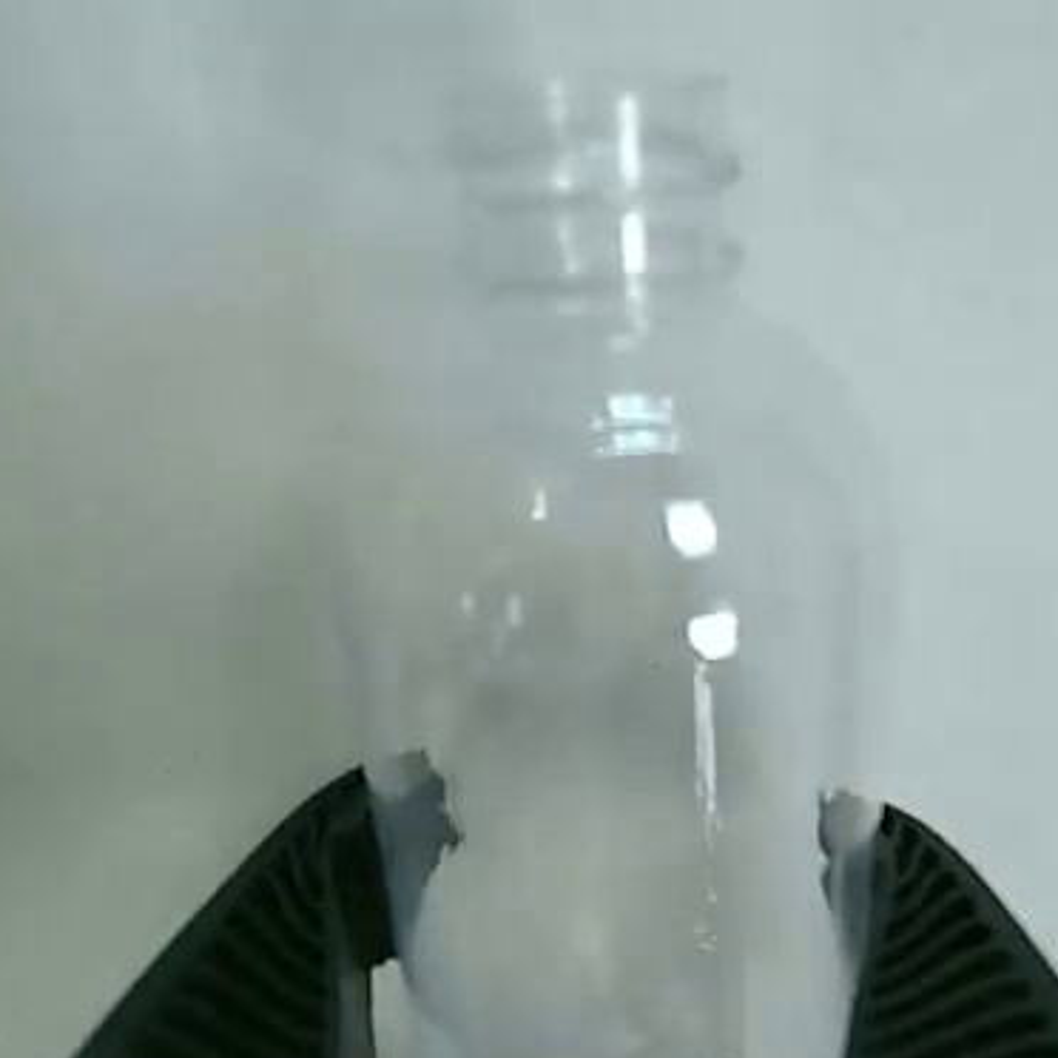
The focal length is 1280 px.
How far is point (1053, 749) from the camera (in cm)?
14.5
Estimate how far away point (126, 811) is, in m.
0.131
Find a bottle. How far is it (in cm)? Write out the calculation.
Pixel: (615, 581)
Opposite edges: (376, 726), (860, 717)
Span in the image = sqrt((860 - 376)**2 + (726 - 717)**2) = 484 px
True span ~ 5.2 cm
Distance from the camera = focal length * true span / span in the image = 1280 * 5.2 / 484 = 13.8 cm
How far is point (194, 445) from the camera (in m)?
0.121
